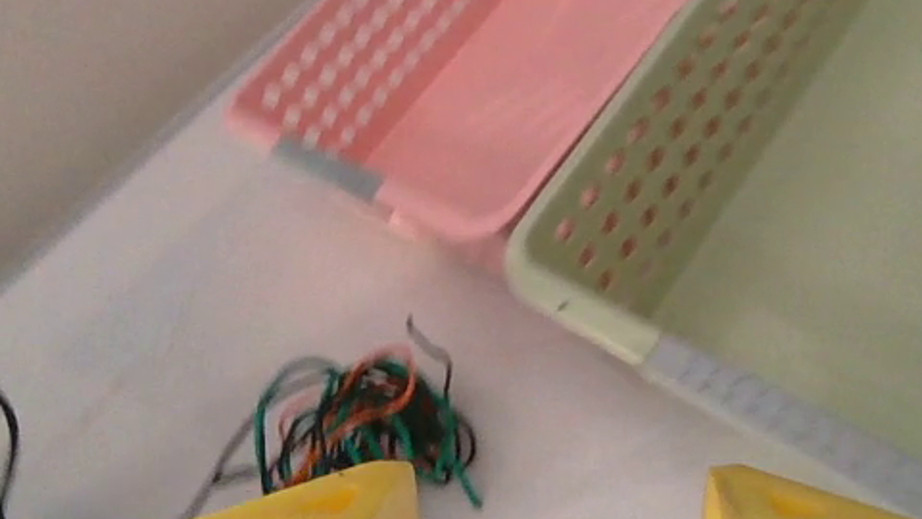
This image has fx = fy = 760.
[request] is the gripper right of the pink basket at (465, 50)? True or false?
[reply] True.
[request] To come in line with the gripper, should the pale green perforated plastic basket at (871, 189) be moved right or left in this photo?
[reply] Left.
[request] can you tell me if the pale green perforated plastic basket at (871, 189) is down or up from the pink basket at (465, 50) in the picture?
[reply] Down.
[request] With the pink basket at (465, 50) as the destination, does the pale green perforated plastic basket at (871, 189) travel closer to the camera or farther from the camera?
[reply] Farther.
